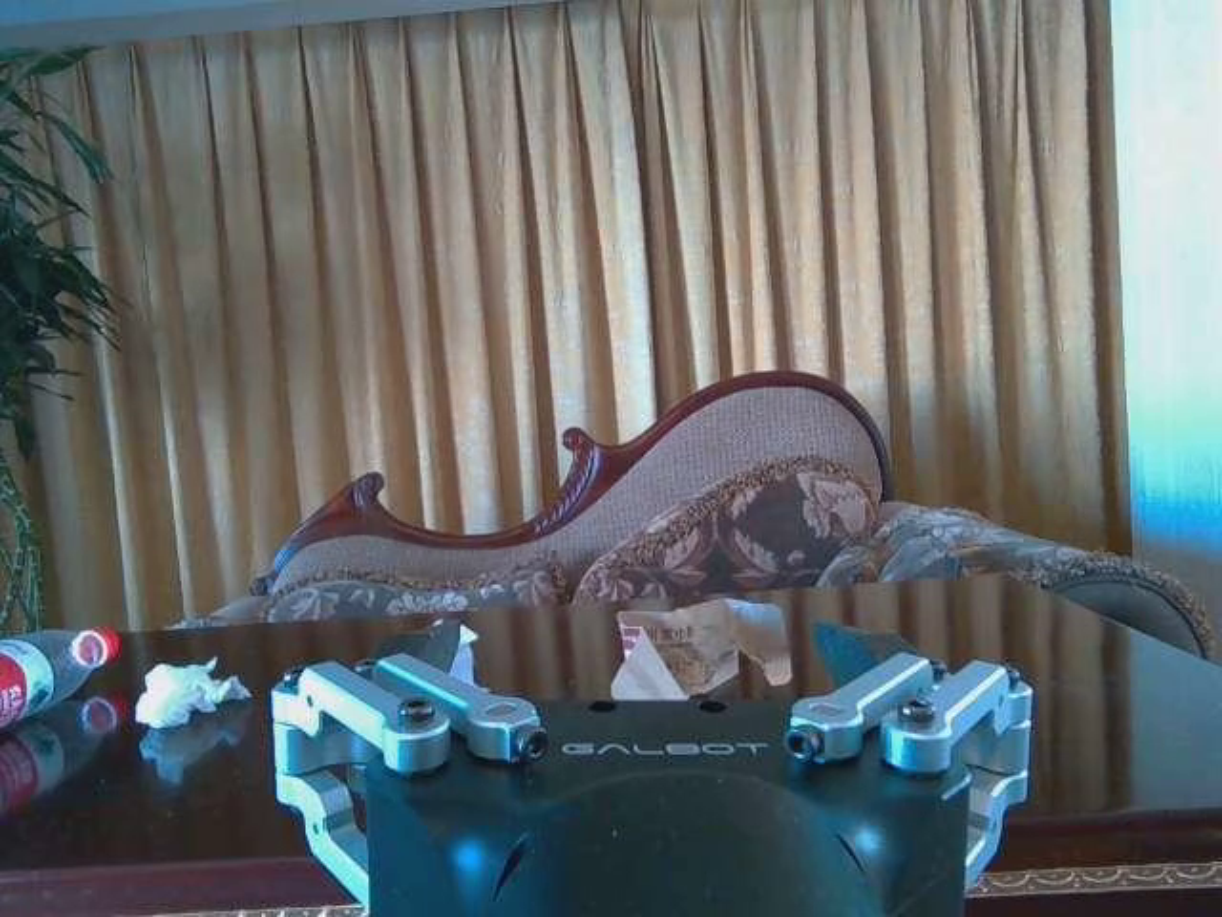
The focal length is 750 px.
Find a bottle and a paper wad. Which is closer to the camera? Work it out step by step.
Bottle: at (44, 663), depth: about 57.6 cm
Paper wad: at (680, 654), depth: about 51.1 cm
Depths: 51.1 < 57.6
Closer to the camera: paper wad
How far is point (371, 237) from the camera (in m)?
2.494
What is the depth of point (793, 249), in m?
2.499
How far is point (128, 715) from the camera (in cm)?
56.1
